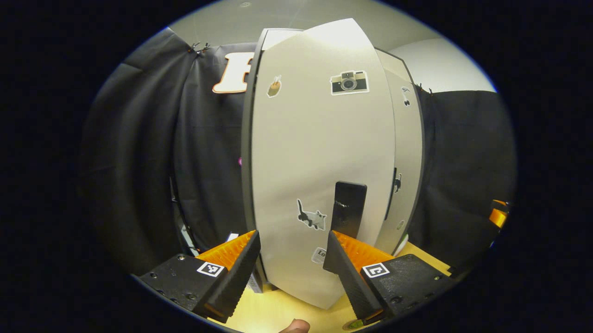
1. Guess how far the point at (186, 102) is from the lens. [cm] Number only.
48.5
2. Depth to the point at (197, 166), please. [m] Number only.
0.561
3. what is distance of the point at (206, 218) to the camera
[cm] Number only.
59.2
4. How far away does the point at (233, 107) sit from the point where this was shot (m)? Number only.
0.564
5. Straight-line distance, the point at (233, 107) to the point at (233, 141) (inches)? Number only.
7.1
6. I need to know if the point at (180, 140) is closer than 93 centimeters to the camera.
yes
